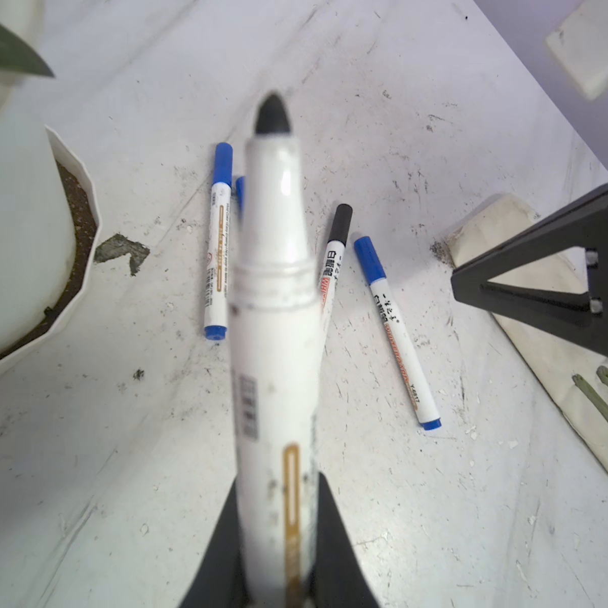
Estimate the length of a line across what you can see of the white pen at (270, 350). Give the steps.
Actual size ≈ 1.2 cm
Edges: (231, 350), (317, 351)
Size in the image = √((317 − 231)² + (351 − 350)²) = 86 px
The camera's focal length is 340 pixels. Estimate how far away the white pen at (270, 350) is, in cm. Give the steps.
Distance from the camera = focal length × actual size / size in the image = 340 × 1.2 / 86 = 4.7 cm
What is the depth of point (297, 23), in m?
0.34
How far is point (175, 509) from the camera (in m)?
0.18
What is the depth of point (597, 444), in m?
0.28
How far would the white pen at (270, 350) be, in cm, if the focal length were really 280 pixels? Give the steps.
Distance from the camera = focal length × actual size / size in the image = 280 × 1.2 / 86 = 3.9 cm
